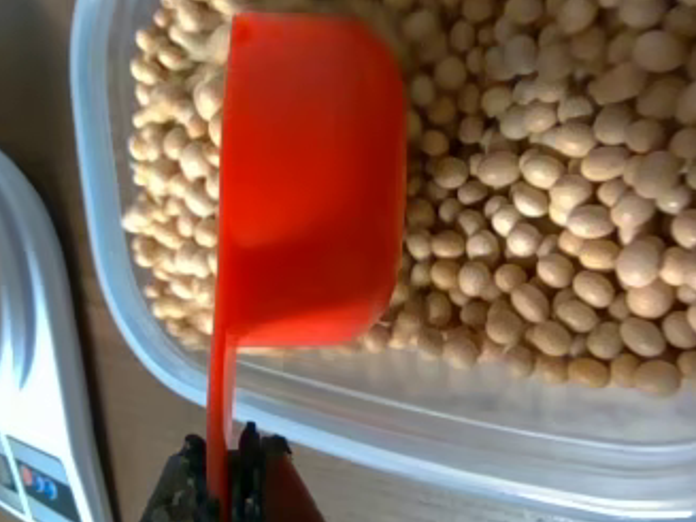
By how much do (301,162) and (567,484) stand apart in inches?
2.56

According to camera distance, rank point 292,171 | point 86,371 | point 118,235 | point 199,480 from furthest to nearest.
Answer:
1. point 86,371
2. point 118,235
3. point 292,171
4. point 199,480

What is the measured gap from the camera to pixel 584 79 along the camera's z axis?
4.77 inches

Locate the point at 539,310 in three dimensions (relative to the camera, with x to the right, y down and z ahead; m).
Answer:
(0.033, 0.009, 0.133)

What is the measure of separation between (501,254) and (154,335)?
0.09m

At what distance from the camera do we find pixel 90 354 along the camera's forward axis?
325 millimetres

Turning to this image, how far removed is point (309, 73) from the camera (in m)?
0.11

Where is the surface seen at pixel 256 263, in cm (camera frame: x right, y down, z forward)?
(-1.4, 0.0, 10.2)

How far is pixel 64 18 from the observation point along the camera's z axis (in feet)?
0.95

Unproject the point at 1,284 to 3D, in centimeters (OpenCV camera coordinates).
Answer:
(-15.7, 1.1, 29.2)

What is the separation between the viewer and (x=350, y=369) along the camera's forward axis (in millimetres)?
151

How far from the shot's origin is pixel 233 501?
0.08 meters

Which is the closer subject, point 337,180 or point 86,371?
point 337,180

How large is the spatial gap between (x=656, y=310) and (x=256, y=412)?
7.9 cm

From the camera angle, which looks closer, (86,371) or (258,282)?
(258,282)

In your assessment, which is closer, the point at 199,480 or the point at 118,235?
the point at 199,480

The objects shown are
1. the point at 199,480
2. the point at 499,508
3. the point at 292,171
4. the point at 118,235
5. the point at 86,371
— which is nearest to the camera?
the point at 199,480

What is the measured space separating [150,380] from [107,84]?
0.546ft

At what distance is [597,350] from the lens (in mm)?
129

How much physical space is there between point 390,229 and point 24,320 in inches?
9.64

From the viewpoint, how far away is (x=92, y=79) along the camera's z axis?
0.17 metres

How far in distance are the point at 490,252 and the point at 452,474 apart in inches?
1.62

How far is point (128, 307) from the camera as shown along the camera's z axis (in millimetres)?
173
